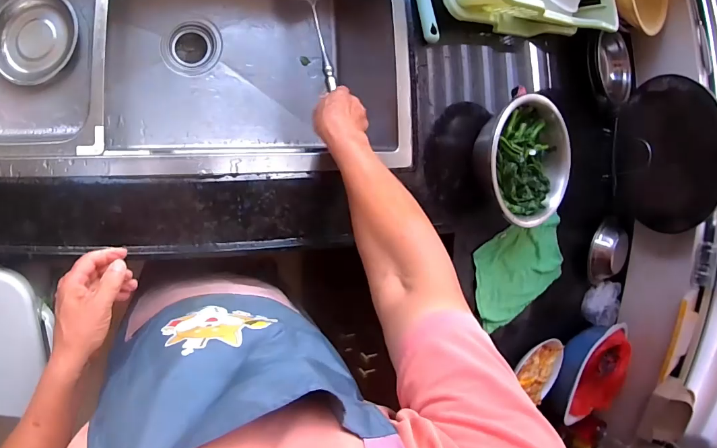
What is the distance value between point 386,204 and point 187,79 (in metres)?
0.468

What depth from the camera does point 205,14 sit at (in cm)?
66.5

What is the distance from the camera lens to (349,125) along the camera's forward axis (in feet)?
1.840

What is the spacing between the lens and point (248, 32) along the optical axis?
712 millimetres

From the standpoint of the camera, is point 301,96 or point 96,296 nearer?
point 96,296

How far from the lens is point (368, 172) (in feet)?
1.632

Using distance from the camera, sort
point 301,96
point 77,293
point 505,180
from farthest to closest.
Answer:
point 301,96, point 505,180, point 77,293

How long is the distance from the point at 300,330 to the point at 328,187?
251mm

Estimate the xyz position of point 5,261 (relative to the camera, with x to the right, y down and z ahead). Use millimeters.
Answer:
(-462, 77, 407)

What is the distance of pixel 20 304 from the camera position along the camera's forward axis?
0.409m

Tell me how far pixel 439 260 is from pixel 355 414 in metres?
0.177

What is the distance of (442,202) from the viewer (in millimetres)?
676

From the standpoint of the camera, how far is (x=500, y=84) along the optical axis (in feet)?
4.881

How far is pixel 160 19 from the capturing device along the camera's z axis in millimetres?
625

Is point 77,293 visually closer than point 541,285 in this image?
Yes

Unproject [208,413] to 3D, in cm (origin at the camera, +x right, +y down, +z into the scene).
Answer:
(-9.1, 13.2, 24.4)

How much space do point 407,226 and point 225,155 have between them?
26.2 cm

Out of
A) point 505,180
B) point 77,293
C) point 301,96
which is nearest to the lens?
point 77,293

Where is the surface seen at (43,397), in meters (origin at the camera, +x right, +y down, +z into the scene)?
(-0.299, 0.198, 0.305)

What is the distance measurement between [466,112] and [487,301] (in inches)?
14.17

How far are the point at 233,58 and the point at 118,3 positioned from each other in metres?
0.248

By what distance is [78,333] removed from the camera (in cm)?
32.9

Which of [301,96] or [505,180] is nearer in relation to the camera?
[505,180]
